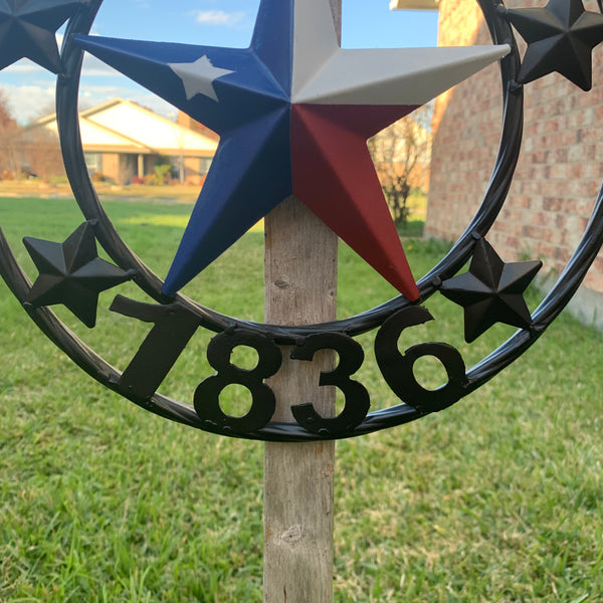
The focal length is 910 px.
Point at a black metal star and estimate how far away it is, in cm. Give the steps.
Location: (72, 273)
Edge pixels: (23, 242), (110, 287)
Size in the image = √((110 - 23)² + (287 - 242)²) = 98 px
Real size ≈ 12.0 cm
Depth = focal length · real size / size in the image = 910 · 12.0 / 98 = 111.4 cm
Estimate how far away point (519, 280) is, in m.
1.185
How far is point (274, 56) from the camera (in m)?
1.082
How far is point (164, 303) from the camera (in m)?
1.162
